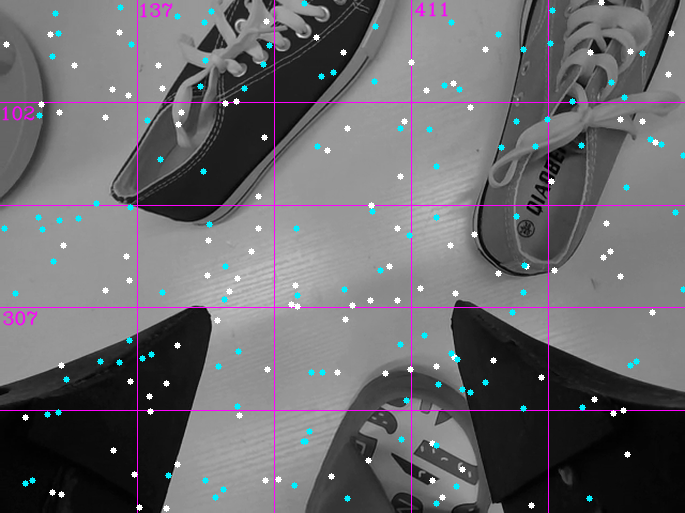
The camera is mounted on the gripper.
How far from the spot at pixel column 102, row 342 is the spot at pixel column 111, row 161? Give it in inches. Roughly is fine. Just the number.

6

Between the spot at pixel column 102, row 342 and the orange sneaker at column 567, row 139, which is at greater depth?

spot at pixel column 102, row 342

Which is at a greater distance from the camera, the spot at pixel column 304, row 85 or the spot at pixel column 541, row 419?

spot at pixel column 304, row 85

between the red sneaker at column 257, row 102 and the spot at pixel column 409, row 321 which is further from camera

spot at pixel column 409, row 321

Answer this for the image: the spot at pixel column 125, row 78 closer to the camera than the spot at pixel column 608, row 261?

no

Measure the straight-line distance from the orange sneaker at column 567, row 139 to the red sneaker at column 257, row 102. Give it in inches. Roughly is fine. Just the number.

7

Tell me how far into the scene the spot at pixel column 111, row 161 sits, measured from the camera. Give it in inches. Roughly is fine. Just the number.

13

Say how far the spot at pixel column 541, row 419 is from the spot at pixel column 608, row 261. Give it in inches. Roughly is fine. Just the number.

9

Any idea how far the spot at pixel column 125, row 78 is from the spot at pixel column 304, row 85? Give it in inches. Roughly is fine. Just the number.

6

